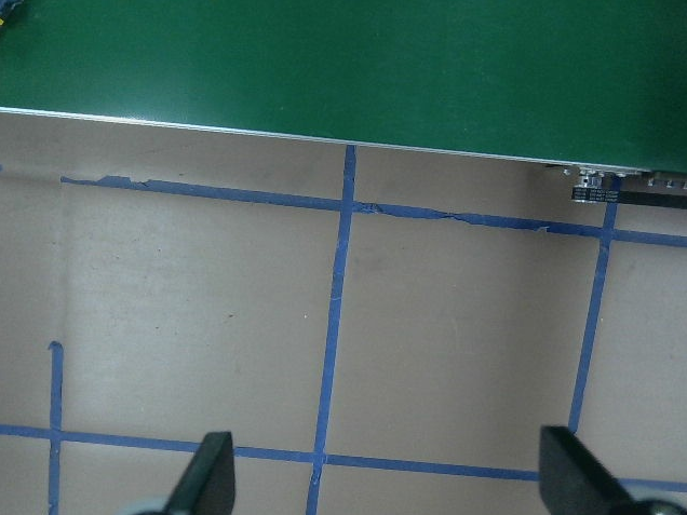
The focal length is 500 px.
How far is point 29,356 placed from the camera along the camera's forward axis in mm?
458

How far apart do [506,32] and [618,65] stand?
87 millimetres

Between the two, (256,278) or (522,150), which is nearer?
(522,150)

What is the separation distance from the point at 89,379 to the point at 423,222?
1.108 feet

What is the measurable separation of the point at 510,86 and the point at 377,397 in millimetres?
291

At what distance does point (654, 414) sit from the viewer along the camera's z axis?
478mm

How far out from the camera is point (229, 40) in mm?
360

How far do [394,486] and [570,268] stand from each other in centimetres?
26.4

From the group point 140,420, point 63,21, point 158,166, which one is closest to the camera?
point 63,21

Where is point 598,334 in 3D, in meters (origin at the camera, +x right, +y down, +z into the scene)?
(0.238, 0.072, 0.467)

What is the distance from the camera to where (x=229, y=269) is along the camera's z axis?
0.451 m

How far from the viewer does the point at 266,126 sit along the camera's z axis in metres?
0.366

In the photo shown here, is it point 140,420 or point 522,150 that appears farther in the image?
point 140,420

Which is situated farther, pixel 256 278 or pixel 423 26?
pixel 256 278

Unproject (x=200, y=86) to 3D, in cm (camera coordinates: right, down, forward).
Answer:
(-10.3, -12.3, 36.2)

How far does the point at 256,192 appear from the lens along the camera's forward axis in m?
0.443

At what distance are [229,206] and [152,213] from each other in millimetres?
67

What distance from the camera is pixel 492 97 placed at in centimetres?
36.8

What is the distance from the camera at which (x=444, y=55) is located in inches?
14.36

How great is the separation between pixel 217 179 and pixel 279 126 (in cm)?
10.2

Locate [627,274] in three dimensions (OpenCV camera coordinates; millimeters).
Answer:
(260, 16, 460)

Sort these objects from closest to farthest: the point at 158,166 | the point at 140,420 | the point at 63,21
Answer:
the point at 63,21
the point at 158,166
the point at 140,420

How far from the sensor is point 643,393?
47.5cm
